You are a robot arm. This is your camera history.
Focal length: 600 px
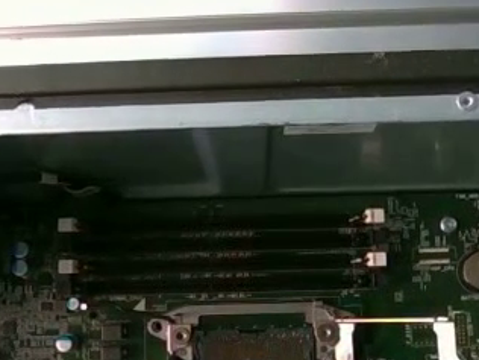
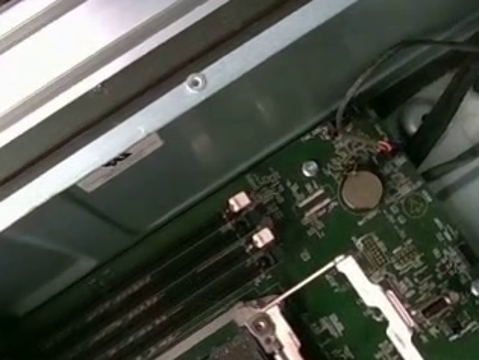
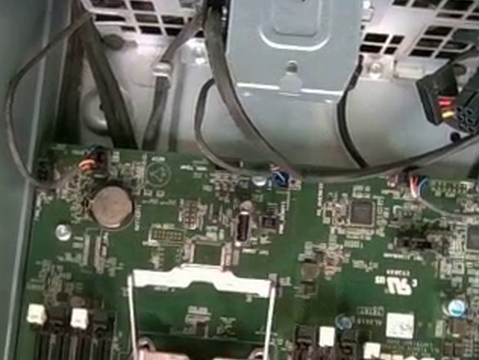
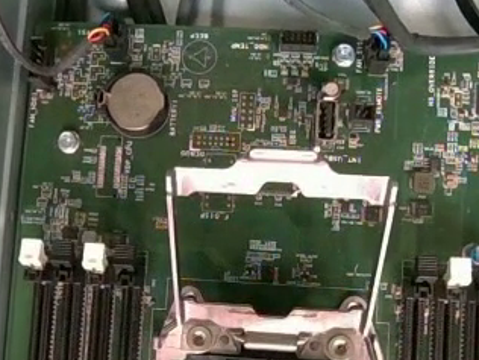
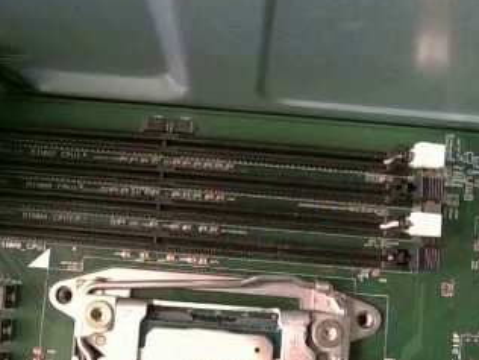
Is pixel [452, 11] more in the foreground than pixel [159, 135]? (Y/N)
Y.
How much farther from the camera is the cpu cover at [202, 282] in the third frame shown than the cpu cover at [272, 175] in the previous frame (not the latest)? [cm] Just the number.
13.4
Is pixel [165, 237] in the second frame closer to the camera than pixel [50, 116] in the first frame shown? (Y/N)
N.
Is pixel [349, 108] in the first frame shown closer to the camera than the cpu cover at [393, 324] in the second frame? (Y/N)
Y.
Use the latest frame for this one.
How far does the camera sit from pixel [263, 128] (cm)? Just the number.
19.4
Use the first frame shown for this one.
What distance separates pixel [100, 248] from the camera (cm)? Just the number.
30.0
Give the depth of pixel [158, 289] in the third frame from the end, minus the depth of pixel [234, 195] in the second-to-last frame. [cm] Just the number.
8.4
